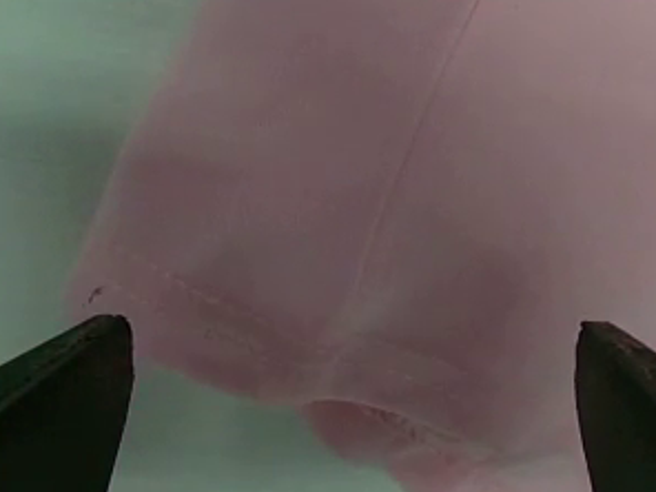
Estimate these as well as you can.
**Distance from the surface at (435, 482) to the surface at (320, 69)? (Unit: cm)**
Best guess: 10.7cm.

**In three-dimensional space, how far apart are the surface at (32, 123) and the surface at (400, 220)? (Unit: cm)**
roughly 7.5cm

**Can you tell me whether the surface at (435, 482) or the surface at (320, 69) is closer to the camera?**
The surface at (320, 69) is nearer.

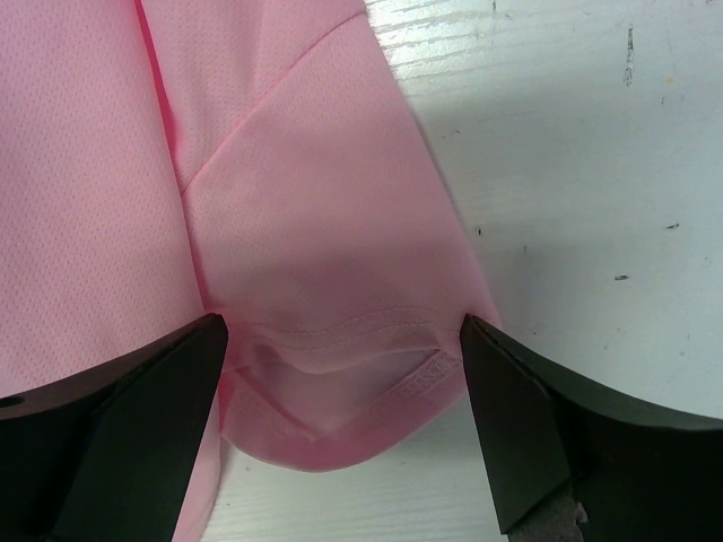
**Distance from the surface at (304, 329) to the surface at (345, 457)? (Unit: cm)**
Best guess: 5.4cm.

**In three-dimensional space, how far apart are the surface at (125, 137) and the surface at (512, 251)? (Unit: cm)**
roughly 12.2cm

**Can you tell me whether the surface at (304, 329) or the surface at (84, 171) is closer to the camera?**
The surface at (84, 171) is nearer.

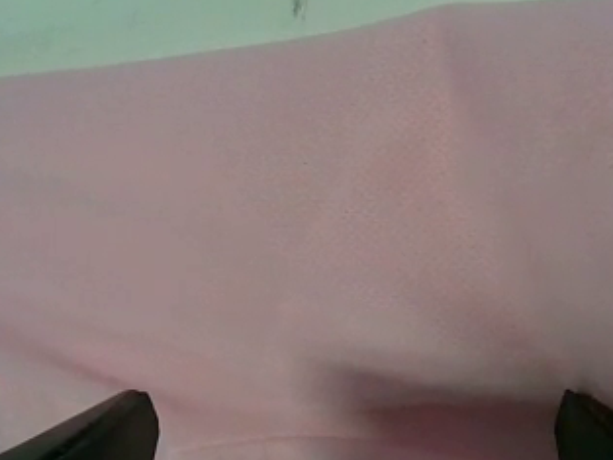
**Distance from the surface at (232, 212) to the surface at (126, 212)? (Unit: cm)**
Best guess: 5.0cm.

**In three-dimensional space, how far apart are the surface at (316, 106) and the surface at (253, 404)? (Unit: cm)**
roughly 8.0cm

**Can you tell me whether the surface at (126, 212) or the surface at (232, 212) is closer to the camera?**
The surface at (232, 212) is nearer.

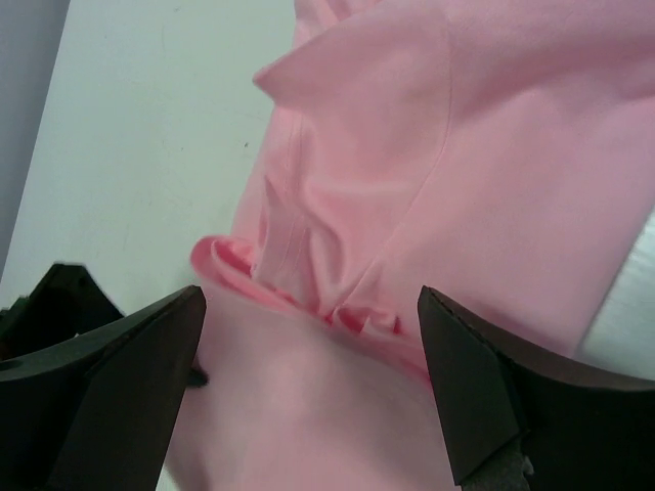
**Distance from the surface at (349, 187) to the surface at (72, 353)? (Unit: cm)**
Best guess: 15.6cm.

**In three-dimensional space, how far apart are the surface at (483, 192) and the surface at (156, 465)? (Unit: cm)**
roughly 16.1cm

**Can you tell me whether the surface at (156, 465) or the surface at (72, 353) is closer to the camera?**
The surface at (72, 353) is nearer.

